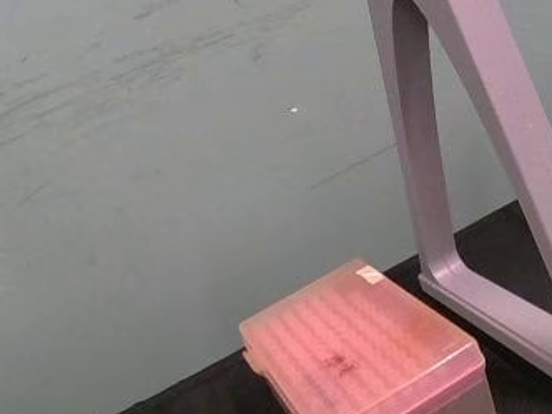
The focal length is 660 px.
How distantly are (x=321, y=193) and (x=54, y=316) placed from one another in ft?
1.04

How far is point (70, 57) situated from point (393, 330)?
0.46 m

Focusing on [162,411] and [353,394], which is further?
[162,411]

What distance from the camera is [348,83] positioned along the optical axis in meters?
0.72

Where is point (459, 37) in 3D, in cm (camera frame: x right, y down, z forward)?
(7.2, -6.7, 25.9)

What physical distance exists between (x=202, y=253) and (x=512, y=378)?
0.45m

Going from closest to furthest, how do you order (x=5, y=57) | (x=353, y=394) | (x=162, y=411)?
(x=353, y=394) < (x=162, y=411) < (x=5, y=57)

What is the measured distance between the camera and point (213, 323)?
2.451 ft

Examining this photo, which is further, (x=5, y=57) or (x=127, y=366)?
(x=127, y=366)

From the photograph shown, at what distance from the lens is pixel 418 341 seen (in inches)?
11.06

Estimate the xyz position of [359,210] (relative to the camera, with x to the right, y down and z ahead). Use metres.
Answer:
(0.096, 0.004, 0.763)

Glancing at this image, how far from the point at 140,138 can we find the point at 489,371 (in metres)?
0.44

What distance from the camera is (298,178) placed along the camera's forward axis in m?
0.73

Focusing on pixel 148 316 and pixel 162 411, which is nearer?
pixel 162 411

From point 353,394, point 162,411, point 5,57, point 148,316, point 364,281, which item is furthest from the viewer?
point 148,316

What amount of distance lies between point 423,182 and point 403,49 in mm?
75

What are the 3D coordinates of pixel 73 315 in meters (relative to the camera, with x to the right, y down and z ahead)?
(-0.215, 0.115, 0.699)

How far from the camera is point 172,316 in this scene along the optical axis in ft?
2.40

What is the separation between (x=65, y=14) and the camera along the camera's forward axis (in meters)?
0.61

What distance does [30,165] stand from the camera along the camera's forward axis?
64.2 cm

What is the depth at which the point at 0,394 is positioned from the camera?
701 mm

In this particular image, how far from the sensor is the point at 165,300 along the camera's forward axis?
725 mm

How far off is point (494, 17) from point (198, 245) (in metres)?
0.50
